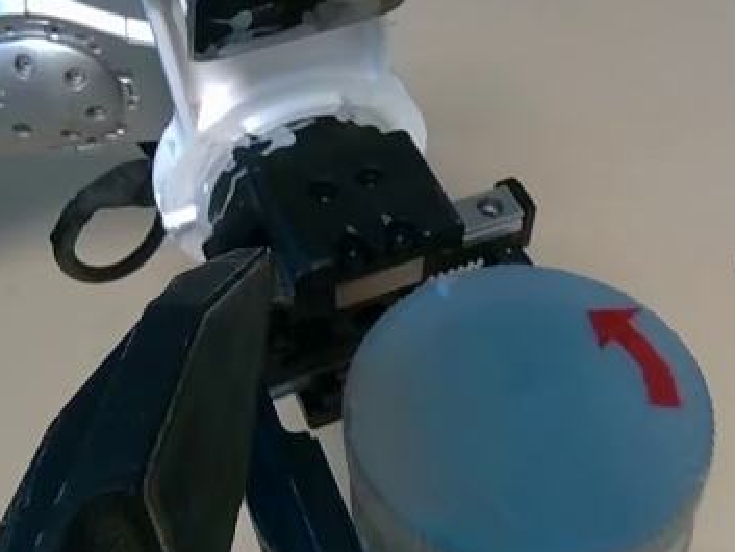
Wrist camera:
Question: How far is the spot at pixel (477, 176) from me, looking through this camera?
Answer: roughly 42.1 cm

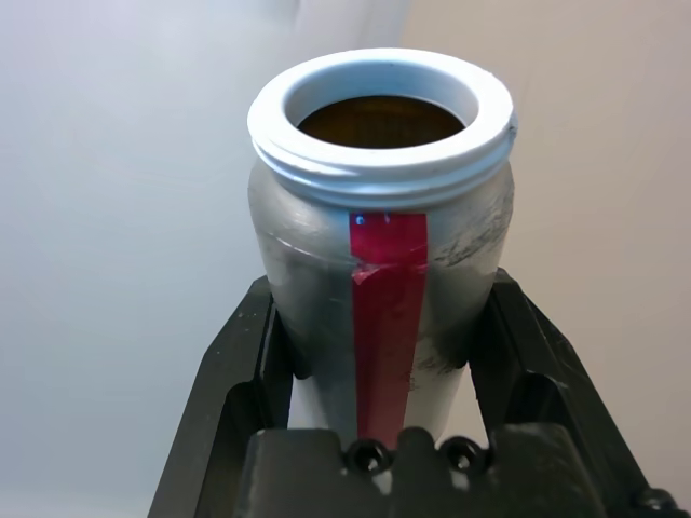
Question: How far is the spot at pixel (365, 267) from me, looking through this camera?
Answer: roughly 7.3 cm

